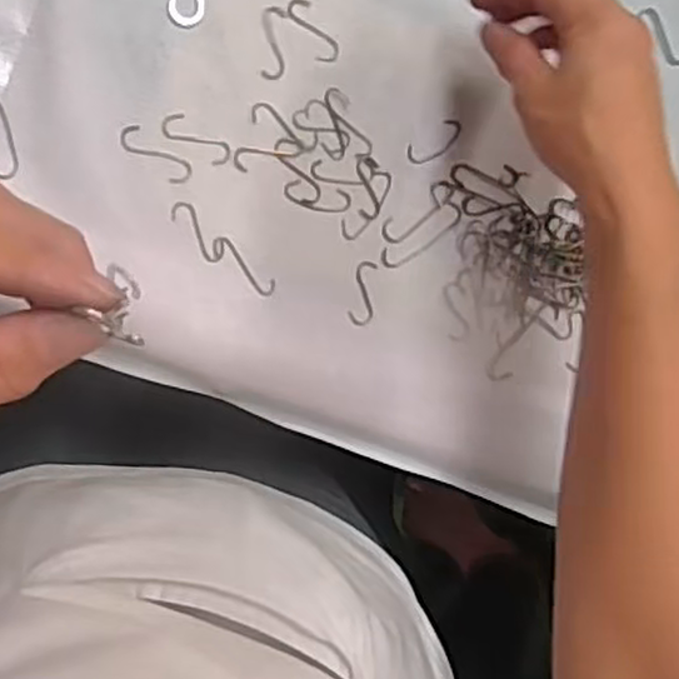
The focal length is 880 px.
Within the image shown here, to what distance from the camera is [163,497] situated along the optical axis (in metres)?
0.431

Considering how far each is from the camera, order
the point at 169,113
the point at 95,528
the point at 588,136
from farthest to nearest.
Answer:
the point at 169,113, the point at 95,528, the point at 588,136

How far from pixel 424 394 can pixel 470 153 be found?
13.4 cm

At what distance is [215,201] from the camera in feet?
1.496

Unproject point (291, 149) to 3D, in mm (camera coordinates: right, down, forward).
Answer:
(-26, -102, 460)

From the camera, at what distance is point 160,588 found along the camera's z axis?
382 mm

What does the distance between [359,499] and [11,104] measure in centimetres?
94.5

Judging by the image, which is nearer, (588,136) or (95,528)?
(588,136)

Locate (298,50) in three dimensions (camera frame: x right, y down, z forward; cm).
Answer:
(-2.3, -15.4, 45.5)

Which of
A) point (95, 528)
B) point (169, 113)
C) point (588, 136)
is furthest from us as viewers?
point (169, 113)

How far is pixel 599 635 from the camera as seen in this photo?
1.137ft

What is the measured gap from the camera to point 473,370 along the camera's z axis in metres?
0.491

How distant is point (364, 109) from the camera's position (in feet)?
1.527

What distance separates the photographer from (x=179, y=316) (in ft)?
1.499

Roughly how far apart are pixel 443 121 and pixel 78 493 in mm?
273

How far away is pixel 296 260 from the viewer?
47.0 centimetres

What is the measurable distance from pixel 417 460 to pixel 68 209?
0.754ft

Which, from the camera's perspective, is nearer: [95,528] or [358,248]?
[95,528]

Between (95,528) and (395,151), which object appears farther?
(395,151)

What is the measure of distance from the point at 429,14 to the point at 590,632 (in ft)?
1.028

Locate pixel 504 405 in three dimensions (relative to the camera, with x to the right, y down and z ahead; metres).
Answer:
(0.089, 0.035, 0.493)

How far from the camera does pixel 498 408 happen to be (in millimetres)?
493

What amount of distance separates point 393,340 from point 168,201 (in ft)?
0.469
